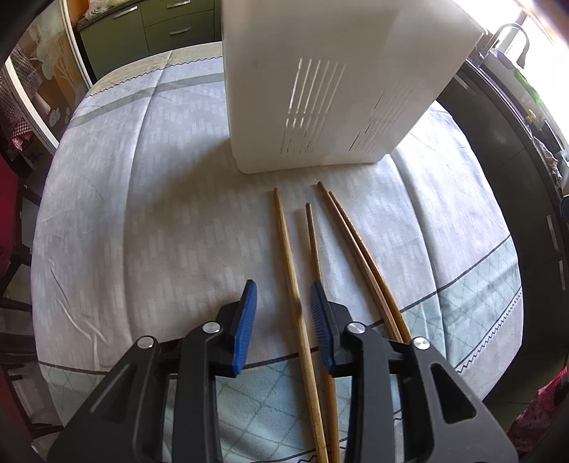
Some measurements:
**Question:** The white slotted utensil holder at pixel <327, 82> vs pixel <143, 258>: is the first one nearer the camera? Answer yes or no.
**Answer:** Yes

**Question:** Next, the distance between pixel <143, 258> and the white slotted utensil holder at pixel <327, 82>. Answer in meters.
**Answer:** Approximately 0.153 meters

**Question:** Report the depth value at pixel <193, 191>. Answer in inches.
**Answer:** Approximately 5.8 inches

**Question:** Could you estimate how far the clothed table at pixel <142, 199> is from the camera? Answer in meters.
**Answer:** Approximately 0.141 meters

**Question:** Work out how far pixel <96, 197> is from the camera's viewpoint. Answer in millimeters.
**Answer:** Approximately 135 millimeters

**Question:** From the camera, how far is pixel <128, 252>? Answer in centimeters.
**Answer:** Approximately 12.7 centimeters

